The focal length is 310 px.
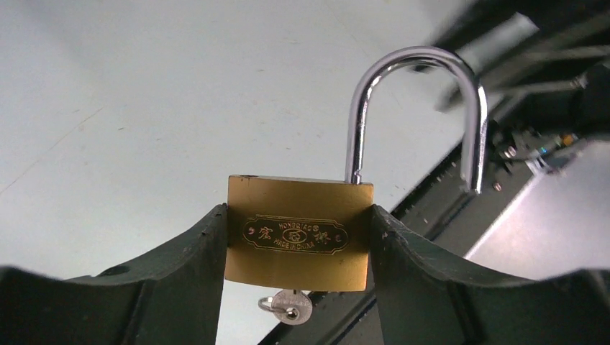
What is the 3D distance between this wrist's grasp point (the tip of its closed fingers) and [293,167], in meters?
0.225

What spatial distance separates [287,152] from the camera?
14.54 inches

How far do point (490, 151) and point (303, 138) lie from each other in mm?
284

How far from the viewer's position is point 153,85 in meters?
0.323

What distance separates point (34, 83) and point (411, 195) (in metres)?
0.441

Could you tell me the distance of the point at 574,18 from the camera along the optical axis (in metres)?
0.114

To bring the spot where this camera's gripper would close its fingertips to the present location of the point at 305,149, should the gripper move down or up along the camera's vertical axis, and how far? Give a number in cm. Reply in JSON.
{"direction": "up", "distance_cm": 4.7}

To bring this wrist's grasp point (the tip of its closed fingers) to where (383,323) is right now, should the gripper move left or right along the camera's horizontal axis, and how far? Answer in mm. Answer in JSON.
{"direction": "right", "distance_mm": 31}

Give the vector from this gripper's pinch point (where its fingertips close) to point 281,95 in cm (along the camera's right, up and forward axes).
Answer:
(-2.9, 10.9, 21.5)

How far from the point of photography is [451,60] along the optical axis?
14.1 cm

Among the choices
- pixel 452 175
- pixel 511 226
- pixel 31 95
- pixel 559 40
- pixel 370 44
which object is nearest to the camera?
pixel 559 40

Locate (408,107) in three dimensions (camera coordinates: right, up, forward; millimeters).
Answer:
(137, 88, 416)

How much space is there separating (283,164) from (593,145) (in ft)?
1.760

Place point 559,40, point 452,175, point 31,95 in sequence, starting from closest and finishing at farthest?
point 559,40 → point 31,95 → point 452,175

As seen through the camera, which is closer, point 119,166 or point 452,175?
point 119,166

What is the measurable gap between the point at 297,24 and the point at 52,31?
0.247m

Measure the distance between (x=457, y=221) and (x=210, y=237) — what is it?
0.423 m

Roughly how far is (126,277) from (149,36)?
33.0 centimetres

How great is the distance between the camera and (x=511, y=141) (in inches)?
17.93

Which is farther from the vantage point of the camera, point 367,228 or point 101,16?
point 101,16

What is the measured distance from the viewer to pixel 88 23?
0.996 ft

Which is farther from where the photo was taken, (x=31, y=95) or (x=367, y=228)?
(x=31, y=95)

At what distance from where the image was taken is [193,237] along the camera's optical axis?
0.100 meters

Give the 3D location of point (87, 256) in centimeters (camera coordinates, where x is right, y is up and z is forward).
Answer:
(-22.5, -8.6, 31.4)

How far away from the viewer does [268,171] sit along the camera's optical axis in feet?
1.194

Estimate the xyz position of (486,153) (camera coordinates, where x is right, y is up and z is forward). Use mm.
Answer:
(261, 28, 448)

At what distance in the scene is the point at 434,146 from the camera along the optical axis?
431 millimetres
